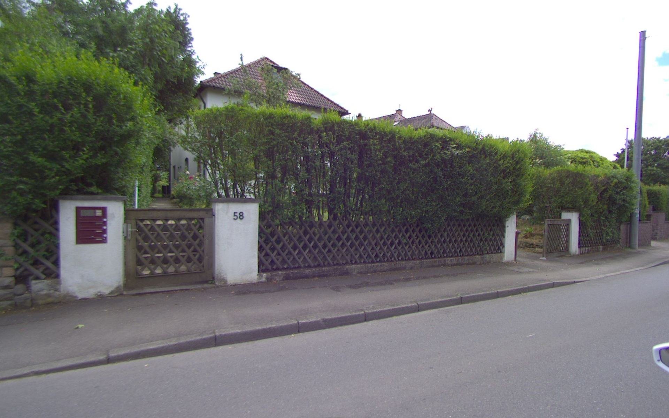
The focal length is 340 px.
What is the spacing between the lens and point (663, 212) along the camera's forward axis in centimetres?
2380

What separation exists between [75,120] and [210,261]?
2.64 metres

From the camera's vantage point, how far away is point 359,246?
702cm

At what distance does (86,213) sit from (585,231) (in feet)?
49.1

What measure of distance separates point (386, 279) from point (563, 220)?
8133 millimetres

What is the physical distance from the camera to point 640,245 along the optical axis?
1698 cm

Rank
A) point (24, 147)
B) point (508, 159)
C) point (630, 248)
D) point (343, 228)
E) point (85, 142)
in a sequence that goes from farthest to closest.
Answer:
point (630, 248), point (508, 159), point (343, 228), point (85, 142), point (24, 147)

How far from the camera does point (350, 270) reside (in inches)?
279

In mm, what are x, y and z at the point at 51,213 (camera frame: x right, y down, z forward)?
(-3762, 23, 4516)

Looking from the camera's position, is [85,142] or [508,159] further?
[508,159]

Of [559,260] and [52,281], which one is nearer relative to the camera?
[52,281]

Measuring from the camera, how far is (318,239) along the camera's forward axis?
6.58 meters

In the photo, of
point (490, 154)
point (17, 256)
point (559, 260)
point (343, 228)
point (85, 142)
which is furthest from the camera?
point (559, 260)

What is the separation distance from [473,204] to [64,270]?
8.15m

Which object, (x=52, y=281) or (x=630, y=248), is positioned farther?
(x=630, y=248)

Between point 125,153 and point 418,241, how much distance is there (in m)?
5.96

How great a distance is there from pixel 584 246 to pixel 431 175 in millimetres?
9117

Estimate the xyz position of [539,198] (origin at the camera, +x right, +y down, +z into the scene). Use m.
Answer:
(7.63, -0.48, 12.92)

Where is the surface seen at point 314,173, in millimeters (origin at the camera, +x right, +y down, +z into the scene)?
(-500, -798, 7540)

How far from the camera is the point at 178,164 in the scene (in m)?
25.4

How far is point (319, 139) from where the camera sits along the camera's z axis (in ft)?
21.1

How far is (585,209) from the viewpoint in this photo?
12326 mm

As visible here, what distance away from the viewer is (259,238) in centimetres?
600
